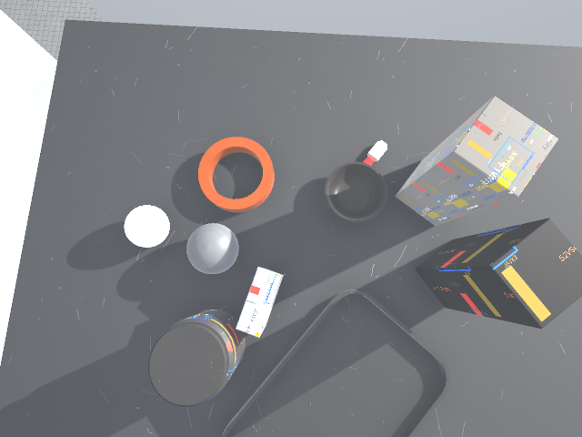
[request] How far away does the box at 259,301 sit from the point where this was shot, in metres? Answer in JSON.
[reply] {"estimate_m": 0.392}
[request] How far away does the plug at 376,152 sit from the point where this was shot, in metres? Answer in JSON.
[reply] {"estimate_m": 0.500}
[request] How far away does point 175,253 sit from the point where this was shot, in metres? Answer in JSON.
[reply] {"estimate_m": 0.492}
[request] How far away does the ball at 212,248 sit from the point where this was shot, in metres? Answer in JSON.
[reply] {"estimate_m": 0.426}
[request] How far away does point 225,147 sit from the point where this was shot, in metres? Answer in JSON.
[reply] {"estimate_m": 0.491}
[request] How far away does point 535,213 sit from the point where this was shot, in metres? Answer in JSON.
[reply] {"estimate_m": 0.496}
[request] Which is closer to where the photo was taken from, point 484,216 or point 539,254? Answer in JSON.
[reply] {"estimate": "point 539,254"}
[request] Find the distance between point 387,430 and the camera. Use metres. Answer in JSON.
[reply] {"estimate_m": 0.450}
